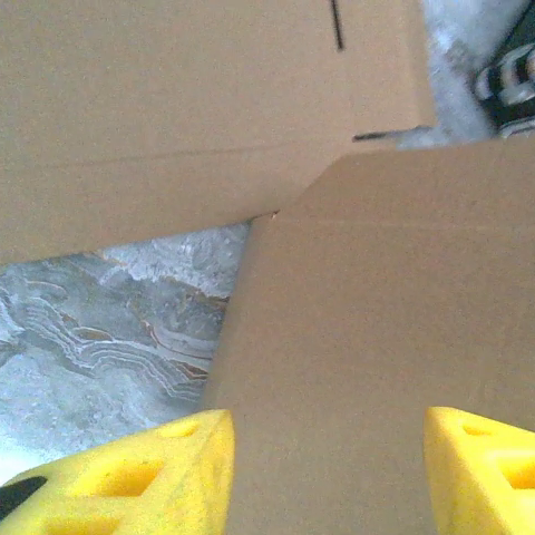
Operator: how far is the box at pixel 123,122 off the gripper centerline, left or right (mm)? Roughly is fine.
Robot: left: 93
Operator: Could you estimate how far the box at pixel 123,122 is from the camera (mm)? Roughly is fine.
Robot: 198
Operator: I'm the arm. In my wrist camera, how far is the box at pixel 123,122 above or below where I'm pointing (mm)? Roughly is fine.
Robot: up: 46
